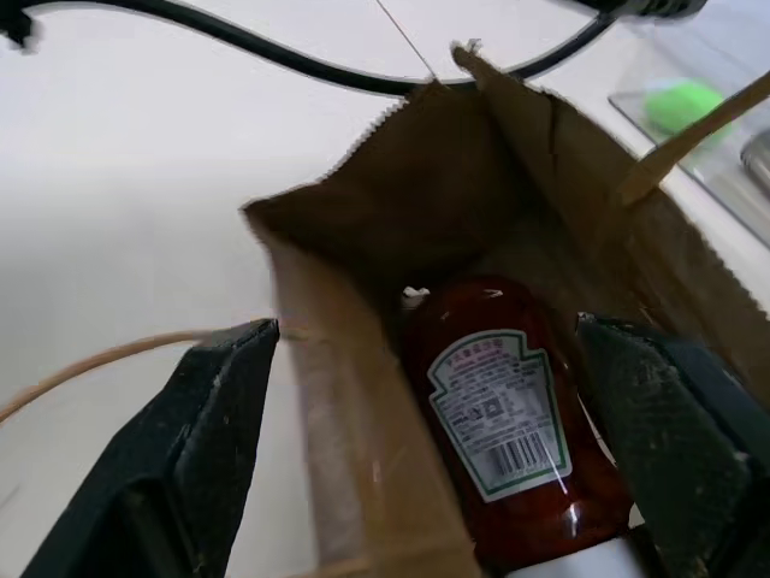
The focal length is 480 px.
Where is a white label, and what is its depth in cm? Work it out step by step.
Pixel: (493, 400)
Endpoints: (473, 333), (525, 489)
Apparent span = sqrt((525 - 473)^2 + (489 - 333)^2) = 164 px
Real span: about 5.6 cm
Depth = focal length * real span / apparent span = 480 * 5.6 / 164 = 16.4 cm
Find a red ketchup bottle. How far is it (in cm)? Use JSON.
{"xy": [544, 496], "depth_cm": 15.3}
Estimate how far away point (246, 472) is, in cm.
7.9
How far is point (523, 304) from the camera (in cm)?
18.4
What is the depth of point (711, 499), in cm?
6.1
